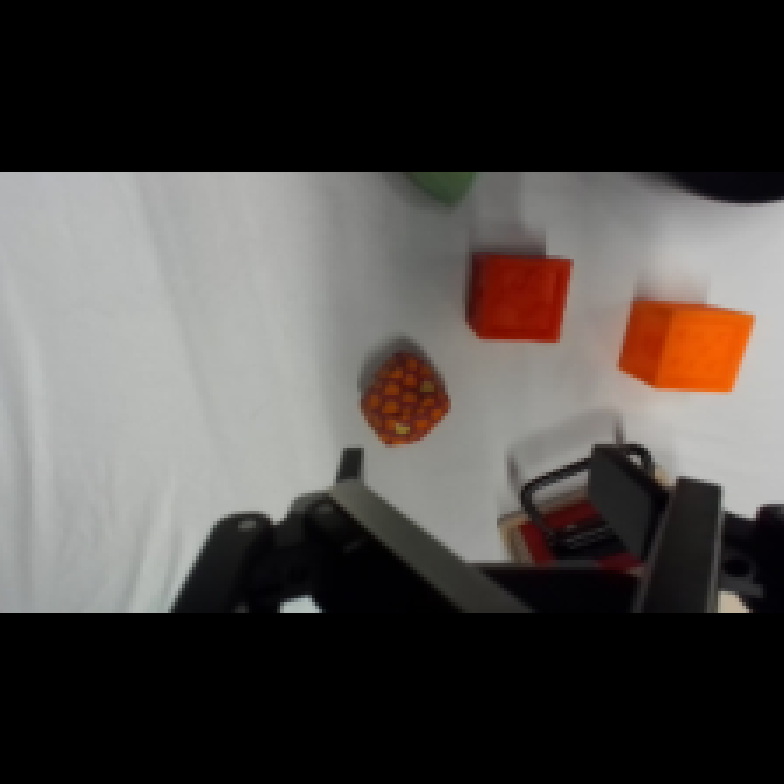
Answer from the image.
Could a parallel gripper set to 4.2 inches close around the small red cube seen at x=512, y=299? Return a boolean.

true

The small red cube seen at x=512, y=299 — depth? Use inches. Roughly is fine. Spell it out.

eleven inches

